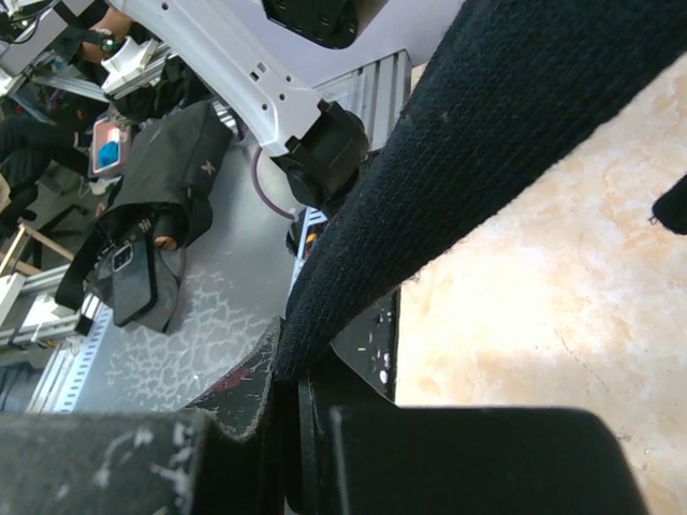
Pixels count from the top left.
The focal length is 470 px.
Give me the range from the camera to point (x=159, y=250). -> 69.4 cm
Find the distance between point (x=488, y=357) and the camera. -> 39.3 cm
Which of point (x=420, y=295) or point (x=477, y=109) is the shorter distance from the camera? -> point (x=477, y=109)
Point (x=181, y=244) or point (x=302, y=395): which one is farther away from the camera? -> point (x=181, y=244)
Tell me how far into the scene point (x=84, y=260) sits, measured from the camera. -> 75.3 cm
